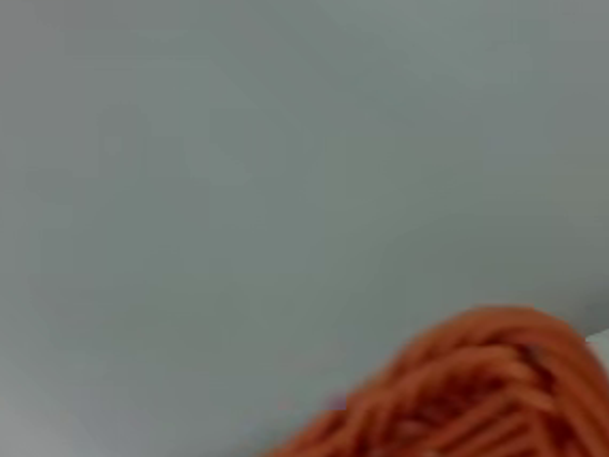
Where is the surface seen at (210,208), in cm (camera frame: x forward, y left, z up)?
(43.4, 3.1, 0.7)

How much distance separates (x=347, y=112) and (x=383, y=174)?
0.028 metres

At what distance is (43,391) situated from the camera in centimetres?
52.3

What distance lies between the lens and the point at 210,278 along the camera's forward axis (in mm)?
460

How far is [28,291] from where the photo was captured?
47.8cm

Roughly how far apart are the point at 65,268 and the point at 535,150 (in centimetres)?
17.5

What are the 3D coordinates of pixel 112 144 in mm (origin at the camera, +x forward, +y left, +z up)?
(419, 62, 27)

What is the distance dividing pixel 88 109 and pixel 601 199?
16.4 centimetres

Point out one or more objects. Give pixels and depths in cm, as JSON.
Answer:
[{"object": "pale wall", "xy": [197, 48], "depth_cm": 38.5}]

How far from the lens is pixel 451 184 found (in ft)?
1.353

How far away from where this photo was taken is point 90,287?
47.2 centimetres

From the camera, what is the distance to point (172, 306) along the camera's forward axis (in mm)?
475

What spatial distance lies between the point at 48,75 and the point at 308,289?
12.0cm

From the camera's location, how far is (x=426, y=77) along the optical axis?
0.382 meters

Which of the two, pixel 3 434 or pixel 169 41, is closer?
pixel 169 41

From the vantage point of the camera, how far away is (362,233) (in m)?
0.434
